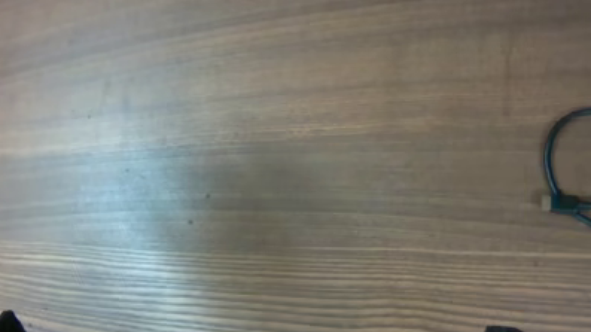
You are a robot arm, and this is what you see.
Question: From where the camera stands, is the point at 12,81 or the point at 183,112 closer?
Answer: The nearer one is the point at 183,112.

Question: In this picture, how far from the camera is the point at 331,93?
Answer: Somewhere near 53.3 centimeters.

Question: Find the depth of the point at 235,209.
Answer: 52.4 centimeters or so.

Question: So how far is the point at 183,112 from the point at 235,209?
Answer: ~14.5 centimeters

